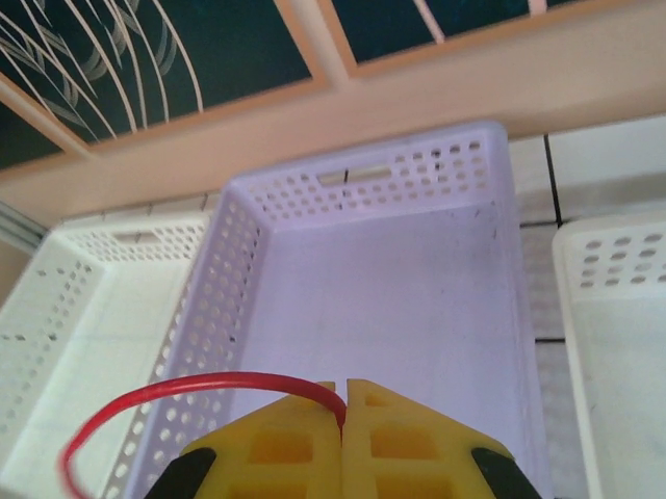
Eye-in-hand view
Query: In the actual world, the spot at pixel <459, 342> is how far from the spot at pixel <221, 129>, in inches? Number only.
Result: 12.8
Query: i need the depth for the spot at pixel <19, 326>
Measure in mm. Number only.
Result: 450
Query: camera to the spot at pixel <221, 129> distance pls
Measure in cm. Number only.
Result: 44.5
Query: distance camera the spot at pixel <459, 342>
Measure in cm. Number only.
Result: 31.1
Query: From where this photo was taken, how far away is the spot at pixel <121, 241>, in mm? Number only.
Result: 456
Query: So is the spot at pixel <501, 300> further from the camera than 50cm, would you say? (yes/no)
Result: No.
